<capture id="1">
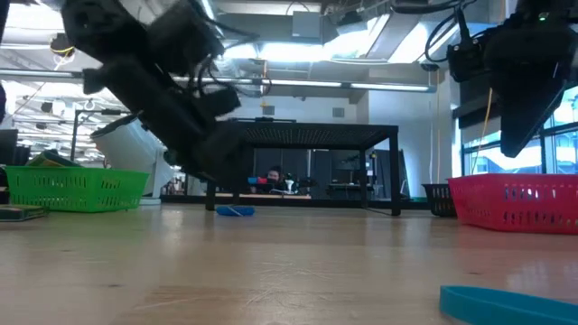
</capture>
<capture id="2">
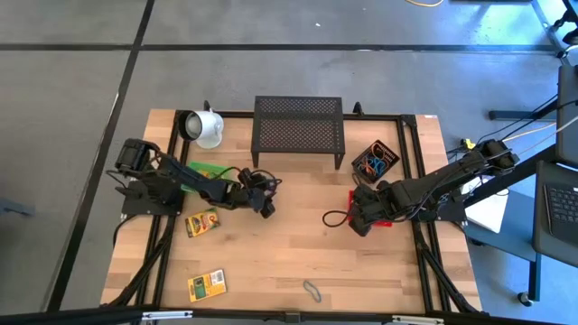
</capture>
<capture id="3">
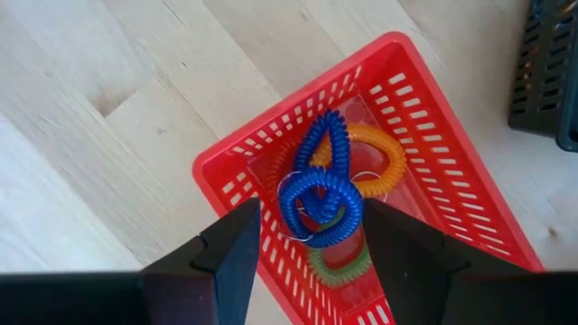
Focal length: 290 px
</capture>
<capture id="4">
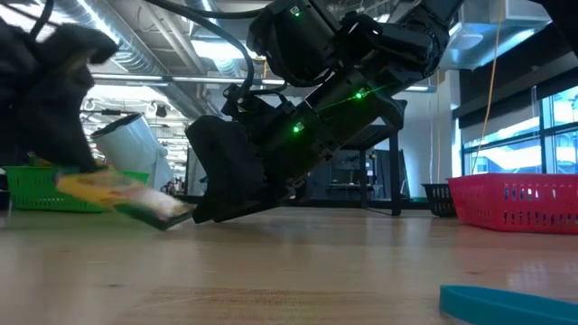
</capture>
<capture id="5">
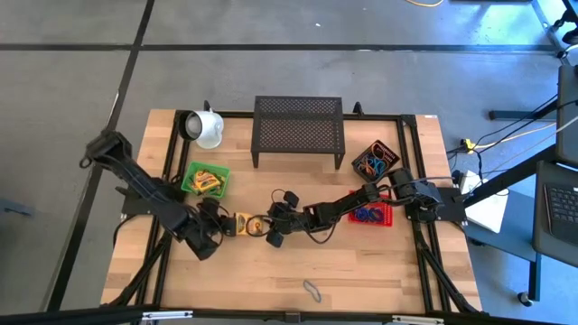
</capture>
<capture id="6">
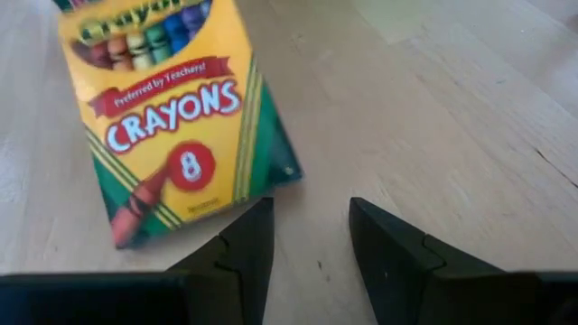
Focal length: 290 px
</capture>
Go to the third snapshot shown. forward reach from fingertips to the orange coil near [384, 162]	7.7 centimetres
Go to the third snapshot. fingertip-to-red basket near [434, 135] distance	7.9 centimetres
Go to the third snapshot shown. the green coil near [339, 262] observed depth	18.8 centimetres
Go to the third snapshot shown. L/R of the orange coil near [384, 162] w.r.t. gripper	right
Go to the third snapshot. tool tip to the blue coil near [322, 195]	5.5 centimetres
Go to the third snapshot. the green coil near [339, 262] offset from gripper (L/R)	2.2 centimetres to the right
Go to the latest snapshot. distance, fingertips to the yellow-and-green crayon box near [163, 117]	6.2 centimetres
